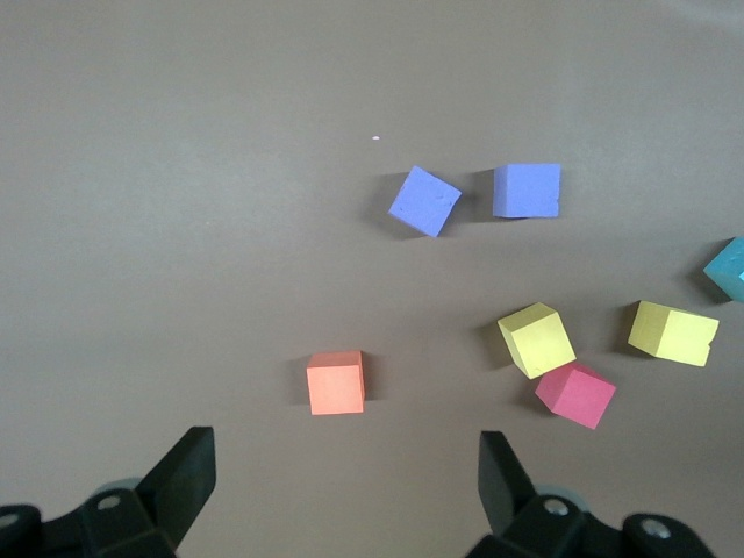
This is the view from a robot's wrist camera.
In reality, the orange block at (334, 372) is 6.6 centimeters wide.
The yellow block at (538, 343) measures 6.6 centimeters across.
